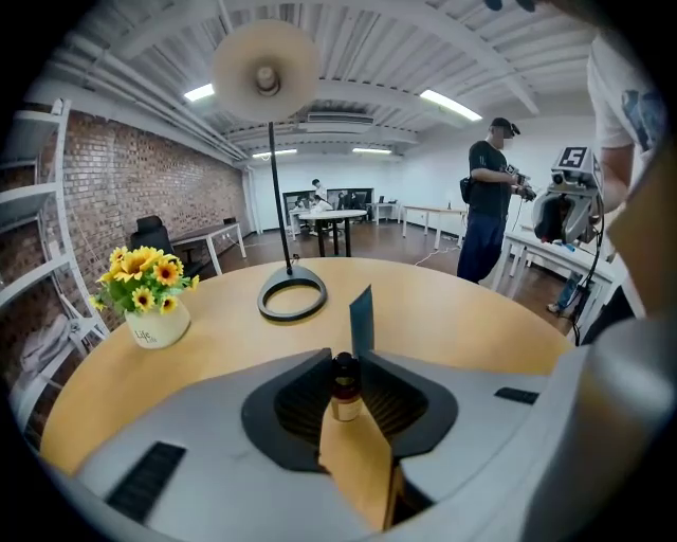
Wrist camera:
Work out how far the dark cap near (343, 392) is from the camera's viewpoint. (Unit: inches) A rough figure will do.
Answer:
4 in
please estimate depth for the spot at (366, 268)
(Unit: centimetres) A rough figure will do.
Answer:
45 cm
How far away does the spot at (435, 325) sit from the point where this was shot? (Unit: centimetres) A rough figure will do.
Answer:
23 cm
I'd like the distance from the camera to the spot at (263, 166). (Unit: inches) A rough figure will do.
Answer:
178 in
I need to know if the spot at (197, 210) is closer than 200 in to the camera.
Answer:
Yes
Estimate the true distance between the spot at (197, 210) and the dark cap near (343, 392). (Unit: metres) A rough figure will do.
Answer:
3.80 m
